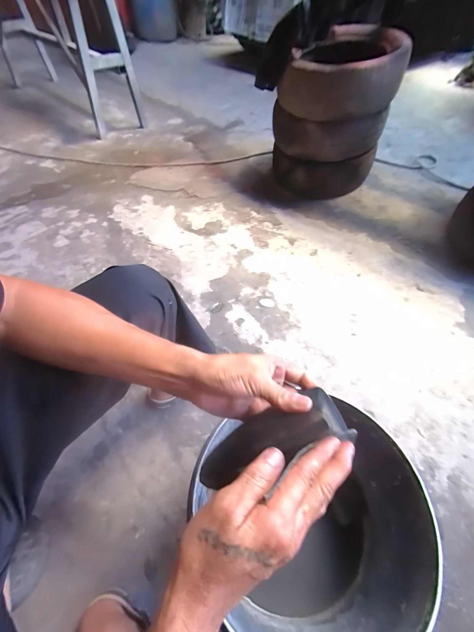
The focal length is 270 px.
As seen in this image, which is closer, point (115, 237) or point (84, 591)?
point (84, 591)

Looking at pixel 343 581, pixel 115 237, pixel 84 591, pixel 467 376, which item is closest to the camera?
pixel 343 581

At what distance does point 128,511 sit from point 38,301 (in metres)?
0.56

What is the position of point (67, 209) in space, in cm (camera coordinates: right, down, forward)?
(-86.4, -53.9, 135.0)

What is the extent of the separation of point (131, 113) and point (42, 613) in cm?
290.3

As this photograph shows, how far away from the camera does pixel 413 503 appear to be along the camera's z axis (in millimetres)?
363

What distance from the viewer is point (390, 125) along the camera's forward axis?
1708 millimetres

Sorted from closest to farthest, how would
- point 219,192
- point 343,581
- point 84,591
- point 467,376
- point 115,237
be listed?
point 343,581, point 84,591, point 467,376, point 115,237, point 219,192

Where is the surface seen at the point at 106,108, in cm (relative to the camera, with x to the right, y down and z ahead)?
(-104.6, -166.0, 212.8)

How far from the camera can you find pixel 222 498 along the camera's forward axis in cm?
20.2

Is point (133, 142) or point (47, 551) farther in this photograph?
point (133, 142)

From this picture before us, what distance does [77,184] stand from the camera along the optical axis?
1605mm

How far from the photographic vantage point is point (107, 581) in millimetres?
534

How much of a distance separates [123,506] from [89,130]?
2291 millimetres

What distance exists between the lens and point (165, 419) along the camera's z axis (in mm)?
738

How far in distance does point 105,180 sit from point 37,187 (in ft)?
1.16

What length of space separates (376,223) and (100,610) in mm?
1553

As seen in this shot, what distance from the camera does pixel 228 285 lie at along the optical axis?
1.06 m

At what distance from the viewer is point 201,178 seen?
1.53m

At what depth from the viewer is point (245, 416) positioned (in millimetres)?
315

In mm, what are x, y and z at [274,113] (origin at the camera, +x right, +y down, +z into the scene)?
(180, -965, 1266)

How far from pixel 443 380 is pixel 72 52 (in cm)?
272.4

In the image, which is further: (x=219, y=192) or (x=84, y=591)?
(x=219, y=192)
